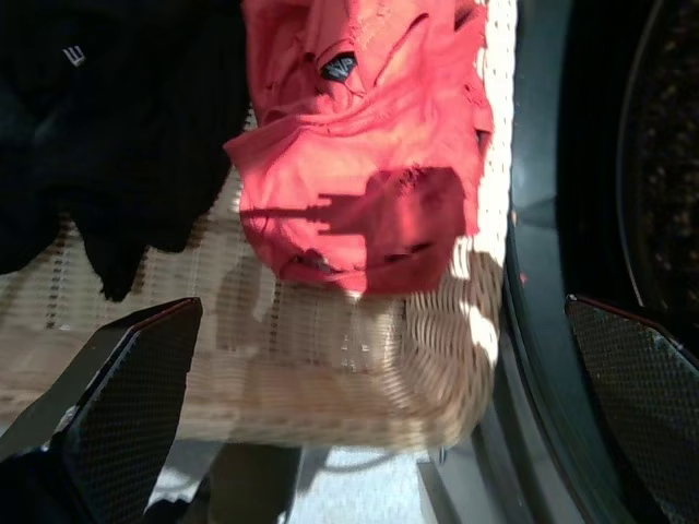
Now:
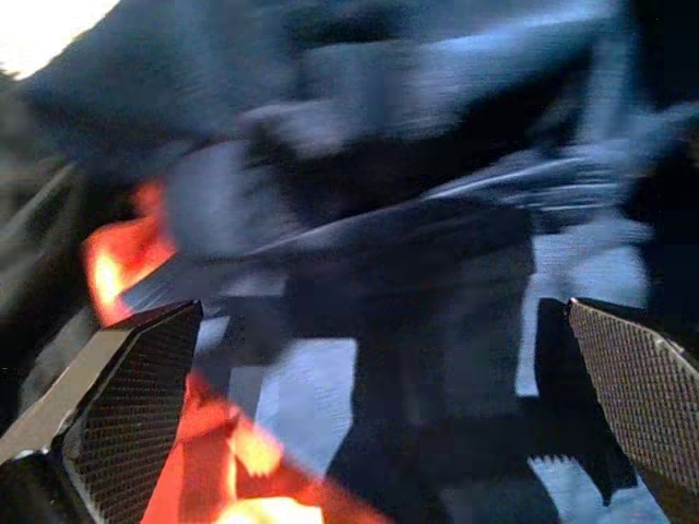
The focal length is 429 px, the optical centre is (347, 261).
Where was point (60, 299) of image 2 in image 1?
[212, 44]
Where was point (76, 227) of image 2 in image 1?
out of view
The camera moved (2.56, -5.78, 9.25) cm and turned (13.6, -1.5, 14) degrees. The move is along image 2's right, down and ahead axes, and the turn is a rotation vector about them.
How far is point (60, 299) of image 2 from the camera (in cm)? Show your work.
In image 1: (212, 44)
Lens distortion: small
Without the rotation = (212, 44) rotated by (-13.6, 1.5, -14) degrees = (201, 194)
Shift in x = 201 - 60 = 141 px
Pixels from centre = 201 - 347 = -146 px
Depth = (focal length * move right - pixels from centre * move ahead) / shift = (429 * 2.56 - (-146) * 9.25) / 141 = (1098.24 - (-1350.5)) / 141 = 2448.74 / 141 = 17.4 cm
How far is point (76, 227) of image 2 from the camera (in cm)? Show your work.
In image 1: out of view, so can't triangulate
Estimated depth ≈ 16.8 cm
